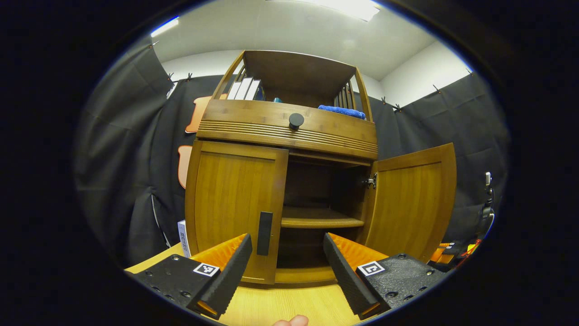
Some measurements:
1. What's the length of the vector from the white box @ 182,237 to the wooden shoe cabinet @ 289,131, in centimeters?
Roughly 61.6 centimeters.
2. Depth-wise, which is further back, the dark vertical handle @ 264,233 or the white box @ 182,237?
I think the white box.
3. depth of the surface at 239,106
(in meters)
0.388 meters or so.
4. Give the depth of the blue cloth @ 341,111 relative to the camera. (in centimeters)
Depth: 44.1 centimeters.
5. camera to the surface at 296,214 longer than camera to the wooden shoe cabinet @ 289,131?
yes
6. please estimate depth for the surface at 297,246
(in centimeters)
I'd say 68.7 centimeters.
